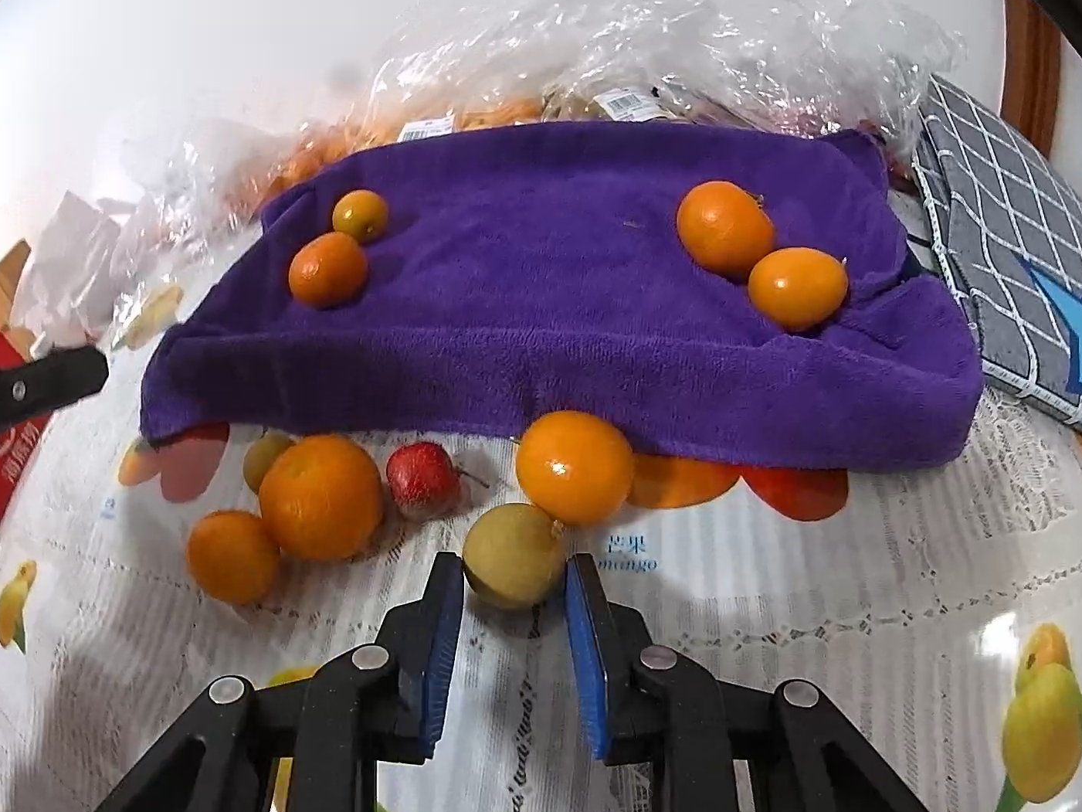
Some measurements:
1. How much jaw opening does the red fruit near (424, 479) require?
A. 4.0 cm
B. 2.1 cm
B.
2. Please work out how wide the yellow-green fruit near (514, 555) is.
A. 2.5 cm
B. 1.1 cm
A.
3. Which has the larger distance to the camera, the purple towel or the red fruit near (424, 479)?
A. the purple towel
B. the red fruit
A.
